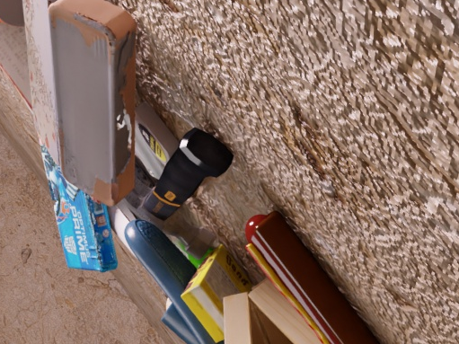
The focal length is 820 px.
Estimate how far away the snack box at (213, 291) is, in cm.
87.5
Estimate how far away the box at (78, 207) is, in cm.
121.5
